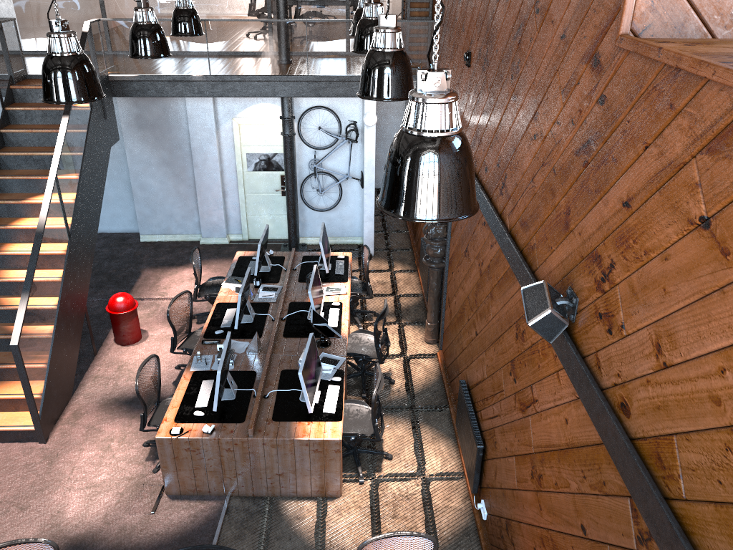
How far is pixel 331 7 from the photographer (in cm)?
1033

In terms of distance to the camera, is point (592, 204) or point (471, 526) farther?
point (471, 526)

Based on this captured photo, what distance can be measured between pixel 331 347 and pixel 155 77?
471 cm

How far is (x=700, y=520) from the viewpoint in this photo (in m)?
2.29

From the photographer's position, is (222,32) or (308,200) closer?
(222,32)

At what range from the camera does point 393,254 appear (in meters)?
11.3

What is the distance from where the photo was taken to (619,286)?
9.68ft

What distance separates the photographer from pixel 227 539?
5.81 meters

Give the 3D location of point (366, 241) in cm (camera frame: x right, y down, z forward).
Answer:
(1, -58, 1107)

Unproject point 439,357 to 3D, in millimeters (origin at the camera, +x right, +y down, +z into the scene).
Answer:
(953, 1085, 8329)

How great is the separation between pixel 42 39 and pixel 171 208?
3.37 m

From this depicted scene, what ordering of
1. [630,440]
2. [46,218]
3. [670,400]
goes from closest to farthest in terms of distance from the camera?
[670,400] → [630,440] → [46,218]

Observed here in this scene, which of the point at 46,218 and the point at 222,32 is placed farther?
the point at 222,32

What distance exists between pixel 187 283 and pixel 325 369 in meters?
4.20

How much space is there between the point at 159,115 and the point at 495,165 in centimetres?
723

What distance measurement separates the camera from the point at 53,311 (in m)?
7.17

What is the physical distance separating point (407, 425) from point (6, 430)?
14.3ft

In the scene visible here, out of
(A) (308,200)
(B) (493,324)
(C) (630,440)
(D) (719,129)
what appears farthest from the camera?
(A) (308,200)

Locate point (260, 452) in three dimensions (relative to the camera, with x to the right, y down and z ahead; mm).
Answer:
(-999, 1684, 6009)

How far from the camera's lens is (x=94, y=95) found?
4.78 meters

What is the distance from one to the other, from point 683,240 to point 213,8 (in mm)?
9660

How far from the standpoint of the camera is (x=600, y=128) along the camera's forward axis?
3150 millimetres

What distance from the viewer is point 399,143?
8.42ft
